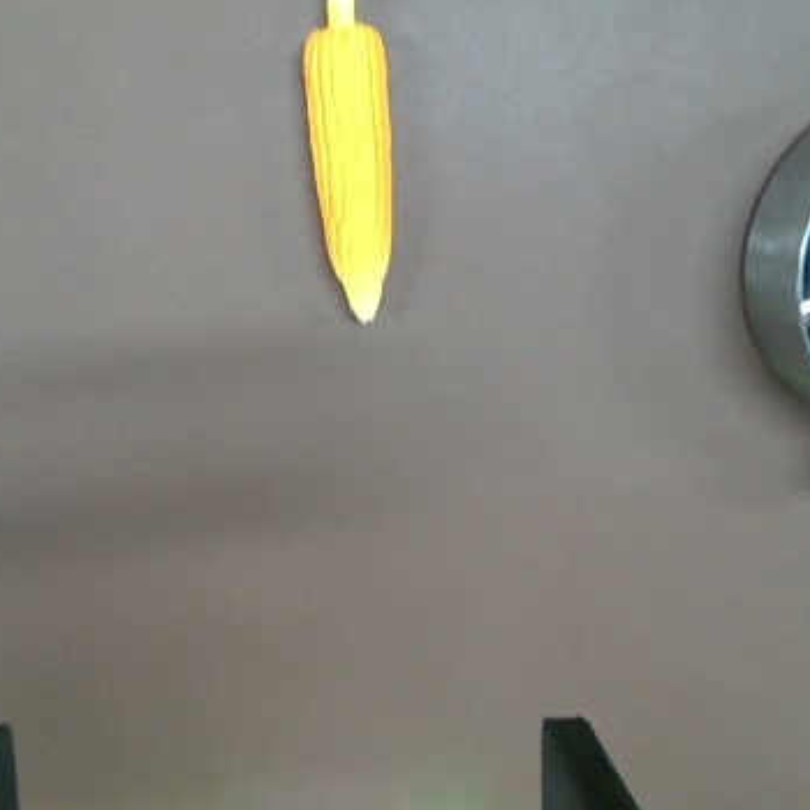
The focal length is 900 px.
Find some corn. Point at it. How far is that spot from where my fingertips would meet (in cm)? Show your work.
Where the fingertips would meet: pixel (282, 732), depth ~ 16.4 cm
Corn: pixel (343, 54), depth ~ 54.4 cm
Ahead = object depth - fingertip depth = 54.4 - 16.4 = 38.0 cm
Right of the fingertips ~ 1.2 cm
Down from the fingertips ~ -27.4 cm
Total distance = sqrt(ahead**2 + right**2 + down**2) = sqrt(38.0**2 + 1.2**2 + (-27.4)**2) = 46.9 cm
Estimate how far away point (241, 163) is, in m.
0.59
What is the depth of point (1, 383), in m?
0.63
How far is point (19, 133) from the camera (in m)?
0.58
